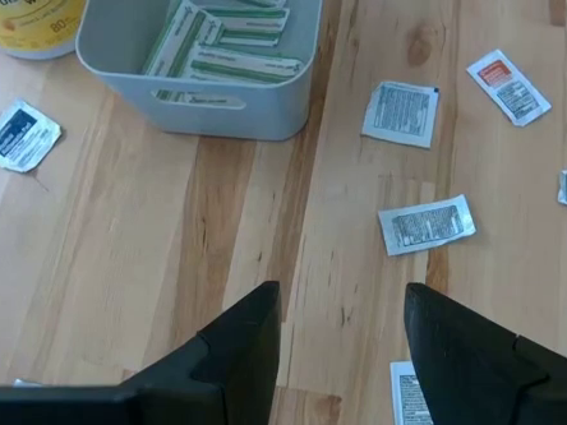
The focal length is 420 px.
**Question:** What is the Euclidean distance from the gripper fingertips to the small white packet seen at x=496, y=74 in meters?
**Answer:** Roughly 0.279 m.

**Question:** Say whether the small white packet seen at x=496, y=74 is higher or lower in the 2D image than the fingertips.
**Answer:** Higher.

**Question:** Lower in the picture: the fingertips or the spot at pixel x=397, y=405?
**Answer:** The spot at pixel x=397, y=405.

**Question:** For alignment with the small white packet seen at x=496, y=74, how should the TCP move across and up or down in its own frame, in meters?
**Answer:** 0.130 m to the right / 0.062 m up.

